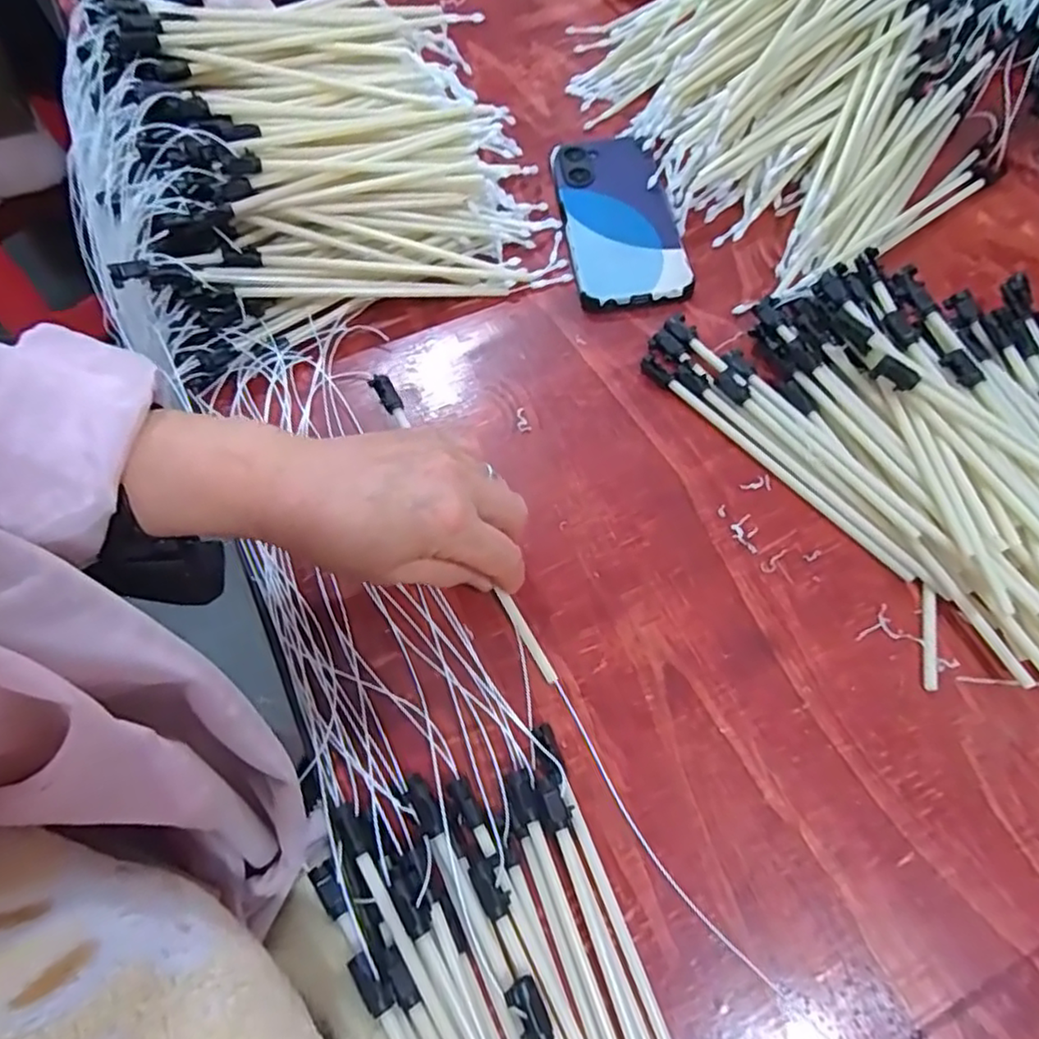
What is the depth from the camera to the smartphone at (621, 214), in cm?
47.2
